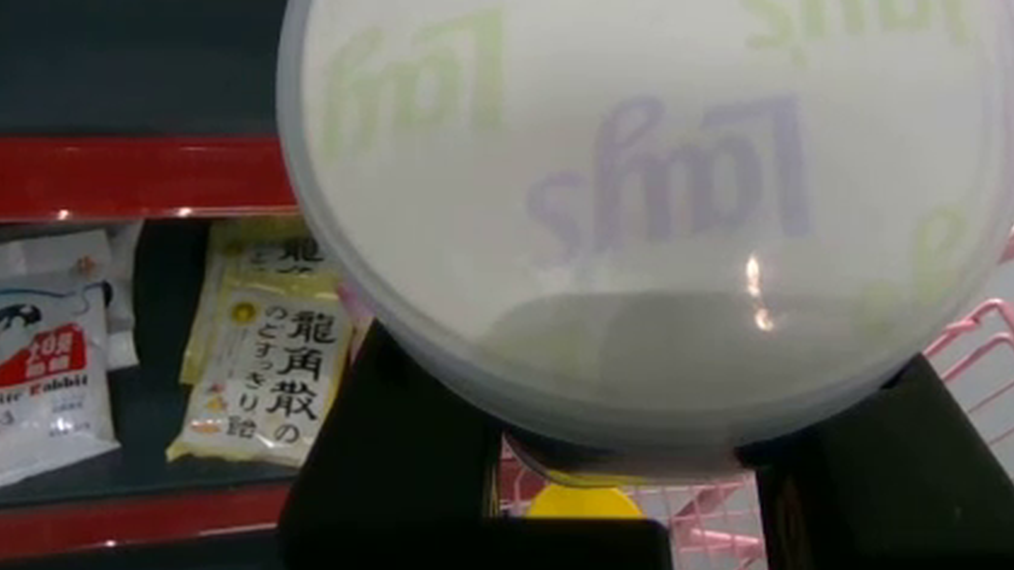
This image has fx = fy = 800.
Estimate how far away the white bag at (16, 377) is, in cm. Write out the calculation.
Actual size: about 20.9 cm
Opposite edges: (10, 241), (22, 480)
Apparent size = sqrt((22 - 10)^2 + (480 - 241)^2) = 239 px
Depth = focal length * actual size / apparent size = 800 * 20.9 / 239 = 70.0 cm
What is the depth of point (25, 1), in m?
0.428
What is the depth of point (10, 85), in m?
0.380
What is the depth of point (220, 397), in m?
0.688
